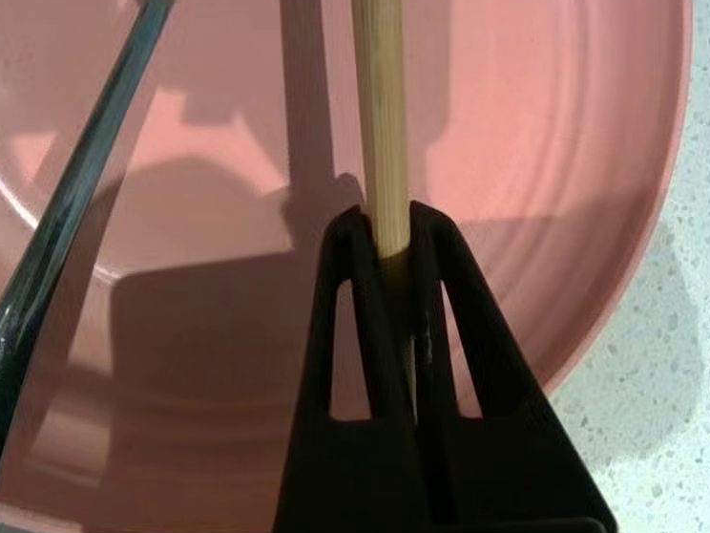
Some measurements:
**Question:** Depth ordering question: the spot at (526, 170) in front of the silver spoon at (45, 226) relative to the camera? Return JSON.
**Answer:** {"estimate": false}

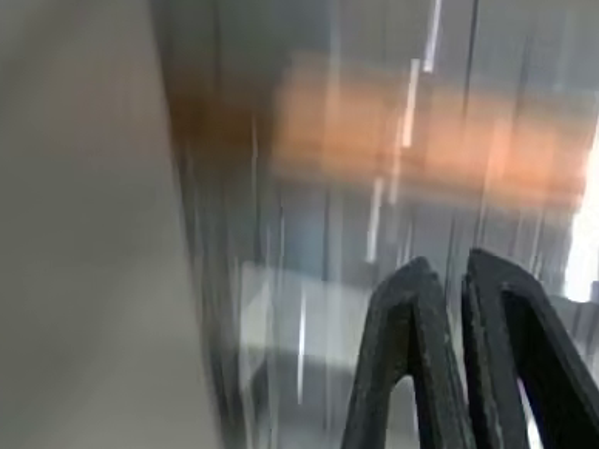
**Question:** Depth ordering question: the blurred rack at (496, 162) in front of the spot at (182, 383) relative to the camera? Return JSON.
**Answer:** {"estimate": false}

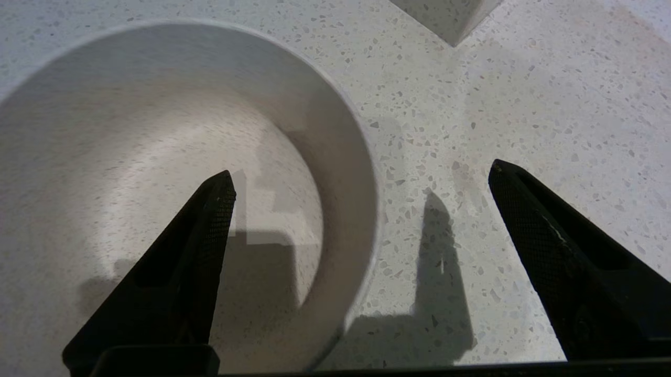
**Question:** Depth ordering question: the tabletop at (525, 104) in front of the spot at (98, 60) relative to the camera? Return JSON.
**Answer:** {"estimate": false}

